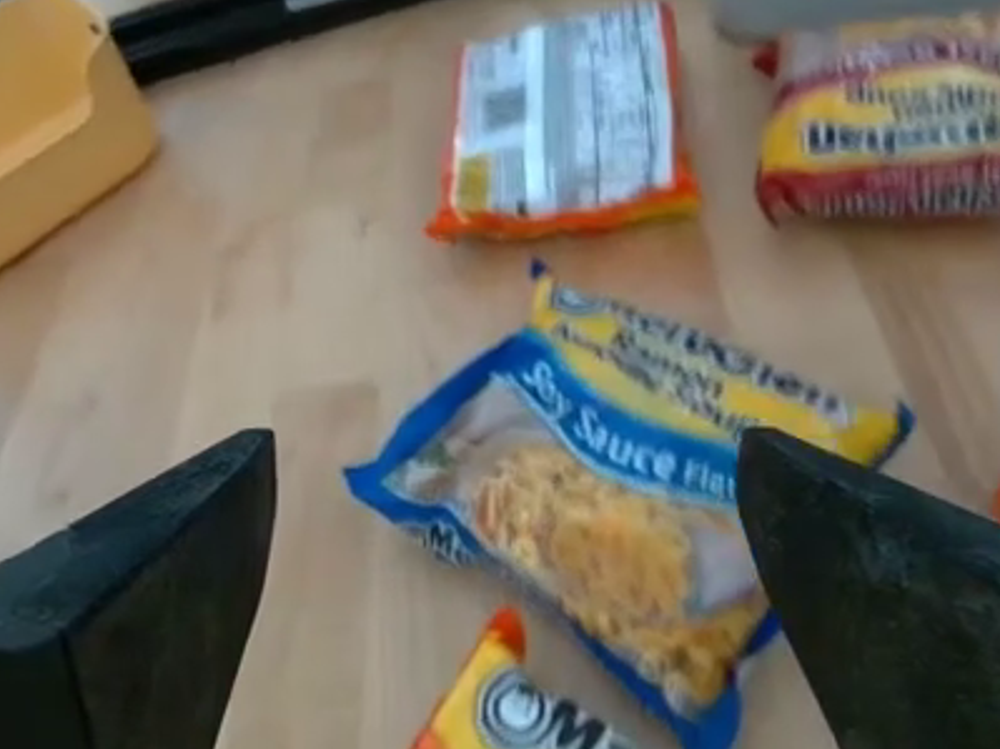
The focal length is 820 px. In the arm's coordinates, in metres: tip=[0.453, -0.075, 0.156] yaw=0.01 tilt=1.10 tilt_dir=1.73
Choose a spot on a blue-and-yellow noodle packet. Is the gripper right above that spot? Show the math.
Blue-and-yellow noodle packet: pixel (622, 499)
Where the gripper would land: (635, 743)
Error right in the picture ≈ 0.008 m
Error up in the picture ≈ 0.055 m
Picture right, in the arm's axes = (cos(yaw), sin(yaw)) = (cos(0.01), sin(0.01)) = (1.000, 0.010)
Picture up, in the arm's axes = (-sin(yaw), cos(yaw)) = (-0.010, 1.000)
Move = error right * picture right + error up * picture up = 0.008 * (1.000, 0.010) + 0.055 * (-0.010, 1.000) = (0.007, 0.055) m
Goal = tip + move = (0.453, -0.075) + (0.007, 0.055) = (0.460, -0.020) m
Length of the move = sqrt(0.007^2 + 0.055^2) = 0.055 m
Lined up (within 0.02 m)? 0.055 >= 0.02, so no
